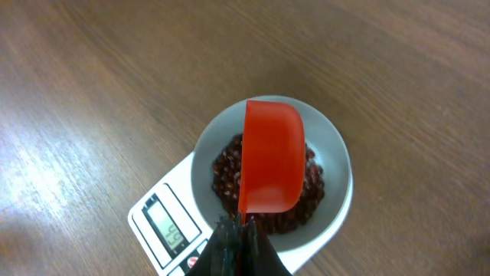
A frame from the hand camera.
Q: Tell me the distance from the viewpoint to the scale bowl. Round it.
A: 22cm
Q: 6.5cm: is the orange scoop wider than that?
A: No
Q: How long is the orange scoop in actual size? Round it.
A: 5cm
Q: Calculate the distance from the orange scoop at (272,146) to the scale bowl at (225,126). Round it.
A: 12cm
